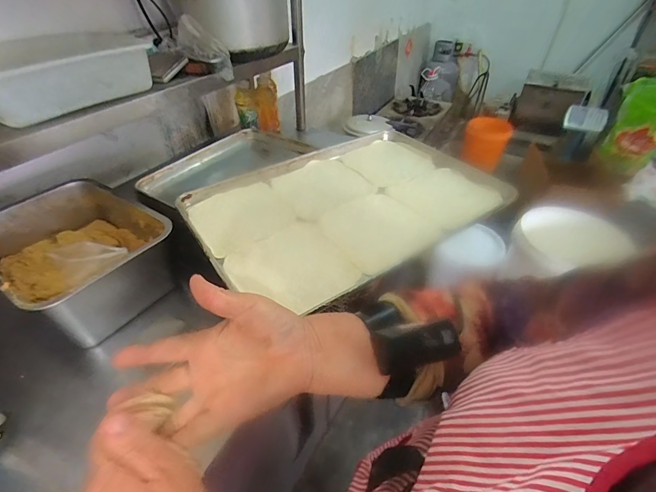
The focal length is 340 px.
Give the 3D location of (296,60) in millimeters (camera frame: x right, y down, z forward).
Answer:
(-107, -626, 1159)

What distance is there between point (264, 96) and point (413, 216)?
73.8 cm

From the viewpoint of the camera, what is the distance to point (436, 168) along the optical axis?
0.827m

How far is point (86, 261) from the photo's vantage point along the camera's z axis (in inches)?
21.48

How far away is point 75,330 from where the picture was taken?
59.0 cm

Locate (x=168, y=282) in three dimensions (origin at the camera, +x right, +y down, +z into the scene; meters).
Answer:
(-0.332, 0.076, 0.719)

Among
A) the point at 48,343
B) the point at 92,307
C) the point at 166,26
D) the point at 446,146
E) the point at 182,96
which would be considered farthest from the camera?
the point at 446,146

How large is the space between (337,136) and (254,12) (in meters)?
0.539

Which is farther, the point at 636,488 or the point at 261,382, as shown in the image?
the point at 261,382

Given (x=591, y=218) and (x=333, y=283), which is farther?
(x=591, y=218)

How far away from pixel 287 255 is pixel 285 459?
2.324ft

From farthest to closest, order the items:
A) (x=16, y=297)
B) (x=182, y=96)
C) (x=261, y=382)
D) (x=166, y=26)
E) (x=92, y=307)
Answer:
(x=182, y=96)
(x=166, y=26)
(x=92, y=307)
(x=16, y=297)
(x=261, y=382)

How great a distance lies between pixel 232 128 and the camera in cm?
143.3

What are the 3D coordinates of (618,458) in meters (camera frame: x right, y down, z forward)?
(0.133, 0.097, 0.157)

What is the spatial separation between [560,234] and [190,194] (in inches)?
45.39

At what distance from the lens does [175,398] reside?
27.3 cm

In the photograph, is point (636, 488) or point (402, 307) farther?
point (402, 307)

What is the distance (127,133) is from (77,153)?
199 mm

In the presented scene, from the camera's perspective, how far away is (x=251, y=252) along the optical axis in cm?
59.2

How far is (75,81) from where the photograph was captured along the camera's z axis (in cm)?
63.1

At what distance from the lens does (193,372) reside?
27.6 cm

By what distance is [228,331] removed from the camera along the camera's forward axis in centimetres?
27.4

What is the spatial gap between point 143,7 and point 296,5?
44.1 cm
